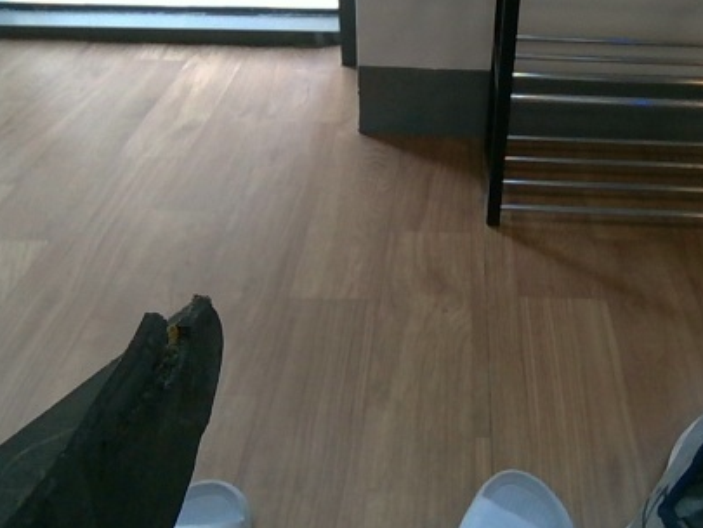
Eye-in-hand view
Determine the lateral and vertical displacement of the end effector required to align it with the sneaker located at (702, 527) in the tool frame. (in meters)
0.168m to the right and 0.354m down.
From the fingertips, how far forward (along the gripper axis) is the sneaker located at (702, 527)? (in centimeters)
About 19.7cm.
